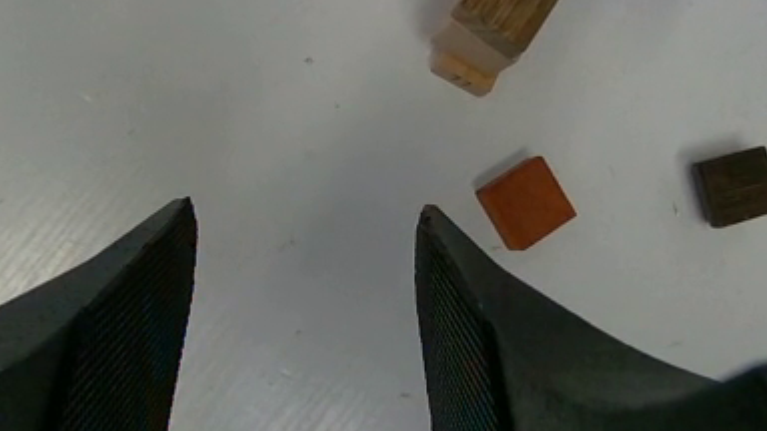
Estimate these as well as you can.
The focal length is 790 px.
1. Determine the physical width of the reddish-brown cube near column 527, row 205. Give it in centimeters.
roughly 3.3 centimeters
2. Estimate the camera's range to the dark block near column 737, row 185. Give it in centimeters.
roughly 34.1 centimeters
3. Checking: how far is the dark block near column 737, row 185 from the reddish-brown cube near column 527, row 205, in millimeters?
roughly 99 millimeters
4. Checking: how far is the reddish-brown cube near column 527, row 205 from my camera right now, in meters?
roughly 0.325 meters
